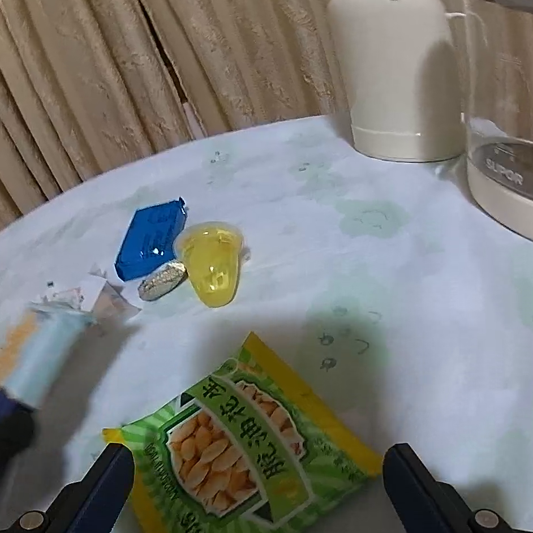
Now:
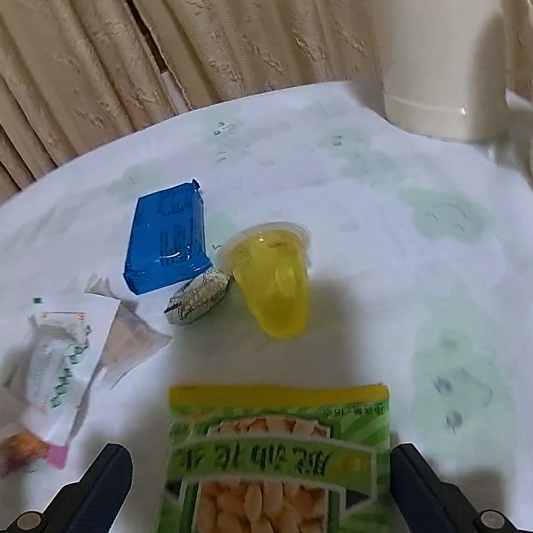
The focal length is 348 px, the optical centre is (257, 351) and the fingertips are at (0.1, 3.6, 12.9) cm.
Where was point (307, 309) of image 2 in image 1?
[235, 286]
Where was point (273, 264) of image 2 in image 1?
[213, 252]
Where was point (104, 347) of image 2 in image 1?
[90, 310]
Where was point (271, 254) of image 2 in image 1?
[212, 245]
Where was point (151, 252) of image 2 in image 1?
[136, 249]
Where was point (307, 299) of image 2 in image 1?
[236, 279]
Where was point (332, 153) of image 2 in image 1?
[296, 177]
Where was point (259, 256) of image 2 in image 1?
[202, 245]
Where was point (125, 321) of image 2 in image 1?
[109, 294]
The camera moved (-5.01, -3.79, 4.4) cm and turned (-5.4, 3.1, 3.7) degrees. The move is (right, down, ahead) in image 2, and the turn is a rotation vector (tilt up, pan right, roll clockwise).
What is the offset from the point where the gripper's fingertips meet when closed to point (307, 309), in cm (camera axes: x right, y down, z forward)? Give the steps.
Same point in image 1: (235, 286)
Lens distortion: small
Without the rotation = (235, 286) rotated by (5.4, -3.1, -3.7) degrees = (210, 253)
Disparity in x = 210 − 307 = -97 px
Pixels from centre = 210 − 257 = -47 px
Depth = (focal length × move right − pixels from centre × move ahead) ÷ disparity = (348 × (-5.01) − (-47) × 4.4) ÷ (-97) = (-1743.48 − (-206.8)) ÷ (-97) = -1536.68 ÷ (-97) = 15.8 cm
Right of the camera = (x − centre x) × depth ÷ focal length = (307 − 257) × 15.8 ÷ 348 = 2.3 cm
Down from the camera = (y − centre y) × depth ÷ focal length = (309 − 351) × 15.8 ÷ 348 = -1.9 cm
Offset = (right, down, depth) − fingertips = (2.3, -1.9, 15.8) − (0.1, 3.6, 12.9) = (2.2, -5.5, 2.9) cm
Between the fingers? no
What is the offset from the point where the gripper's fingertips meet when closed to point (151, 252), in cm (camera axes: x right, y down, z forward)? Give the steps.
Same point in image 1: (136, 249)
Lens distortion: too large to triangulate
Estimated depth ≈ 19.1 cm
Right of the camera ≈ -6.2 cm
Down from the camera ≈ -5.8 cm
Offset = (right, down, depth) − fingertips = (-6.2, -5.8, 19.1) − (0.1, 3.6, 12.9) = (-6.3, -9.4, 6.2) cm
Between the fingers? no
